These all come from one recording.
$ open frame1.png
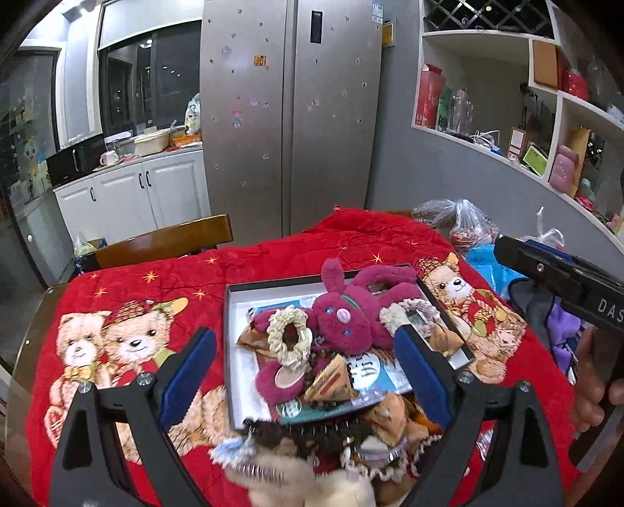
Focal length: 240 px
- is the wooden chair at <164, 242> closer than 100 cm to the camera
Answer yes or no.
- Yes.
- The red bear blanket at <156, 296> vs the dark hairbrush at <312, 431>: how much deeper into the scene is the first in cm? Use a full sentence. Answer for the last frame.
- Relative to the camera, the red bear blanket at <156, 296> is deeper than the dark hairbrush at <312, 431> by 17.2 cm.
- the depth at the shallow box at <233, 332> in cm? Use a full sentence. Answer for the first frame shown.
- The camera sees the shallow box at <233, 332> at a depth of 31.0 cm.
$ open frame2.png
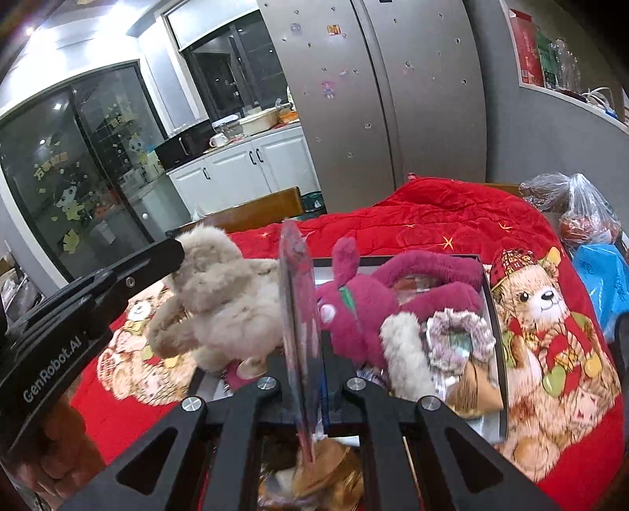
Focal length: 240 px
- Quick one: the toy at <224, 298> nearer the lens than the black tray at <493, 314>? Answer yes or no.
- Yes.
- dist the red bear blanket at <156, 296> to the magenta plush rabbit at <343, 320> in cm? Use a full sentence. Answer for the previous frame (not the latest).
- The estimated distance from the magenta plush rabbit at <343, 320> to the red bear blanket at <156, 296> is 31.7 cm.
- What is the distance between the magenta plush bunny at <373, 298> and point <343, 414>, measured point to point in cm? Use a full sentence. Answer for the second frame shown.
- The estimated distance from point <343, 414> to the magenta plush bunny at <373, 298> is 15.7 cm.
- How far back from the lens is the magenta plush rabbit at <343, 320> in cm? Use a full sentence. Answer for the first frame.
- The magenta plush rabbit at <343, 320> is at a depth of 27.6 cm.
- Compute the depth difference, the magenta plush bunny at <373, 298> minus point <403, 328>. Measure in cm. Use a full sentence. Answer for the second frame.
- Subtracting the depth of point <403, 328> from that of the magenta plush bunny at <373, 298> gives 3.6 cm.
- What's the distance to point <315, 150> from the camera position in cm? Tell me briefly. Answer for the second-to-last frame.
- The z-distance from the camera to point <315, 150> is 113.5 cm.
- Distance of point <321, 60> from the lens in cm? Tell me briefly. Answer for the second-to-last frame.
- Looking through the camera, point <321, 60> is about 83.8 cm away.
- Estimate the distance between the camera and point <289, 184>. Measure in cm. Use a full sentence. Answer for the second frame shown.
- The estimated depth of point <289, 184> from the camera is 167.4 cm.
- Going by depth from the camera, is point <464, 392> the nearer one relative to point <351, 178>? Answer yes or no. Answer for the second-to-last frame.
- Yes.
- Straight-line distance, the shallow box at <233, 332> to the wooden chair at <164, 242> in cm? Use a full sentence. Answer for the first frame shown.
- The shallow box at <233, 332> and the wooden chair at <164, 242> sit about 37.6 cm from each other.
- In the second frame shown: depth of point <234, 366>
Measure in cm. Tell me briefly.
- Point <234, 366> appears at a camera distance of 23.2 cm.
